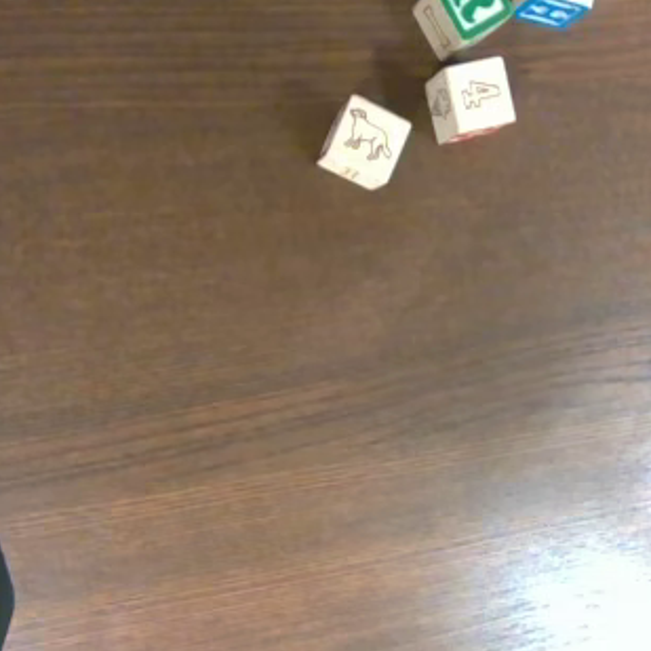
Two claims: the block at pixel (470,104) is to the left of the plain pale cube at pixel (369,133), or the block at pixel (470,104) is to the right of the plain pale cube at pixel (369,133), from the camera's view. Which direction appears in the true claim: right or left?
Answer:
Right.
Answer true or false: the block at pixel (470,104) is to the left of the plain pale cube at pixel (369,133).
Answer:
False.
